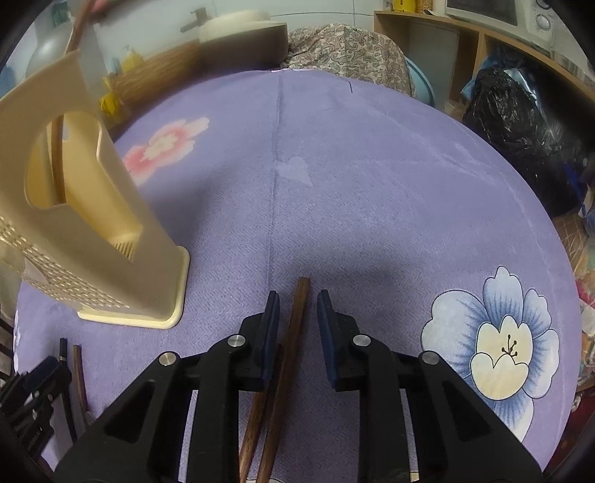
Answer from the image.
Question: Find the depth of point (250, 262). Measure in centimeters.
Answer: Approximately 14.7 cm.

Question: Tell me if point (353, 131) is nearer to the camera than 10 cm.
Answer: no

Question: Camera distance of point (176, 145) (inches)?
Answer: Roughly 10.0 in from the viewpoint.

